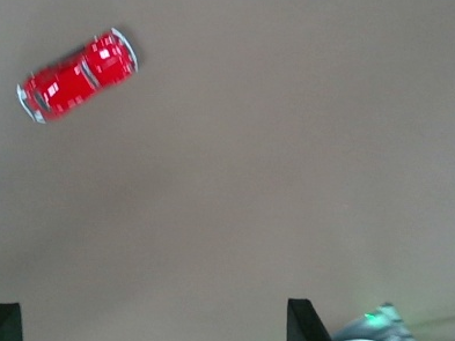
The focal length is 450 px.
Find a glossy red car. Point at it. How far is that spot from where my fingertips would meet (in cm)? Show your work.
Where the fingertips would meet: pixel (157, 309), depth ≈ 16.4 cm
Glossy red car: pixel (54, 89), depth ≈ 41.2 cm
Forward = object depth − fingertip depth = 41.2 − 16.4 = 24.8 cm
Right of the fingertips ≈ -11.0 cm
Down from the fingertips ≈ -10.9 cm
Total distance = √(forward² + right² + down²) = √(24.8² + (-11.0)² + (-10.9)²) = 29.2 cm
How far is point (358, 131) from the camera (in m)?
0.491
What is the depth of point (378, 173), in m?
0.517
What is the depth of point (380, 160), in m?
0.509
